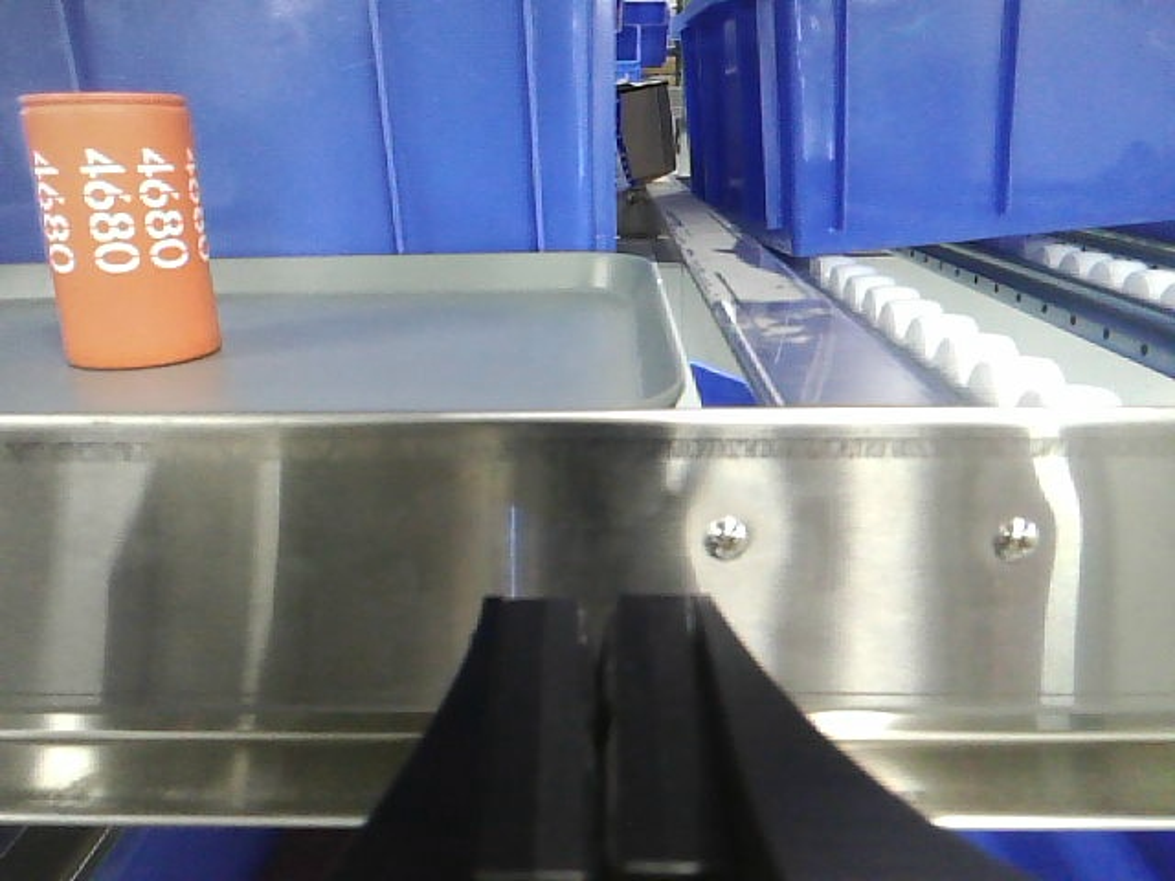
Between the shallow grey tray and the orange capacitor, the one more in the foreground is the orange capacitor.
The real-world length of the orange capacitor comes to approximately 80 mm.
